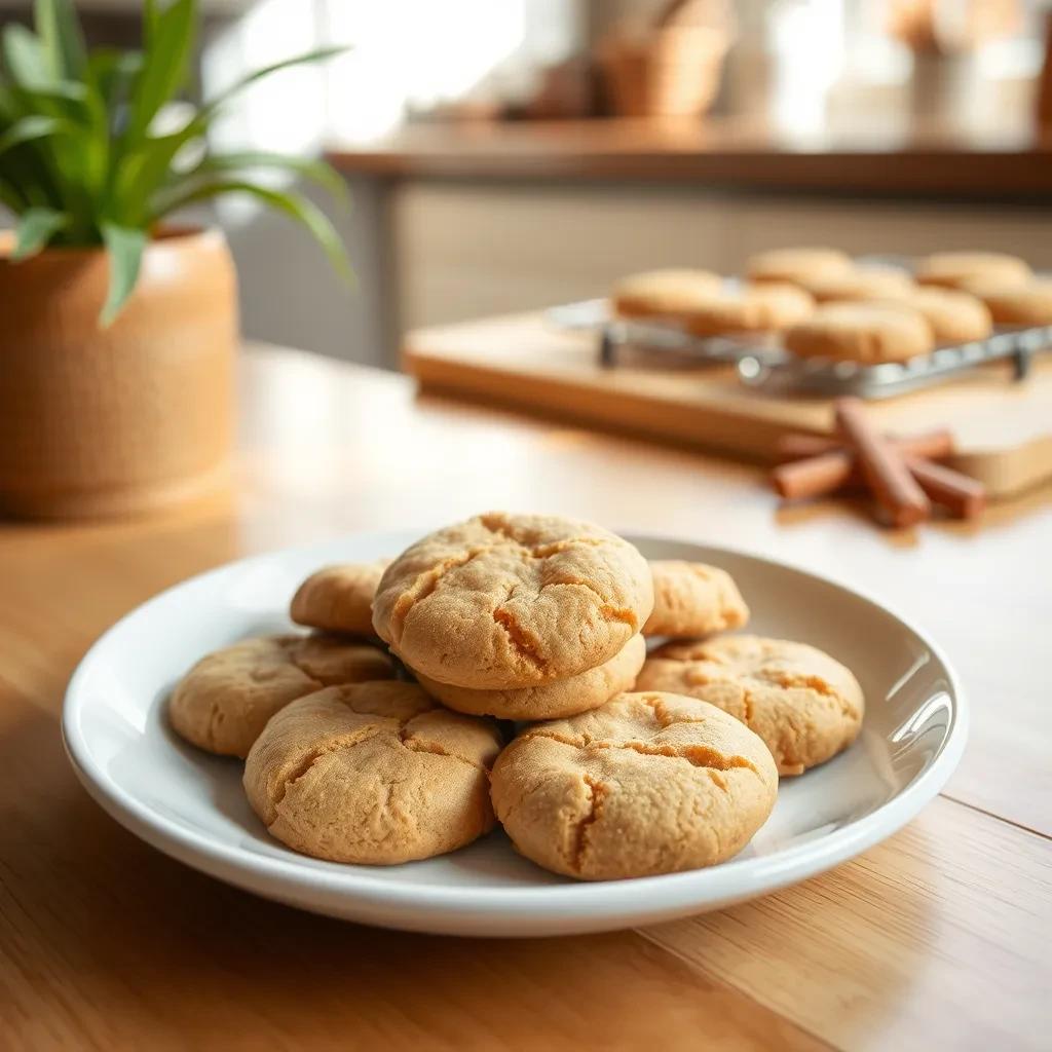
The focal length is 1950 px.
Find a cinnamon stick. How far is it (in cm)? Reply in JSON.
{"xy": [838, 462], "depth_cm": 81.9}
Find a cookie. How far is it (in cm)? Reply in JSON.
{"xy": [633, 789], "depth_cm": 45.6}
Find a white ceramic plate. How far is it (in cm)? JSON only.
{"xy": [491, 868], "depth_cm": 47.0}
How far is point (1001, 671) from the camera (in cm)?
61.4
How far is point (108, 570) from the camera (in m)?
0.74
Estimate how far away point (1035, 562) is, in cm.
73.1
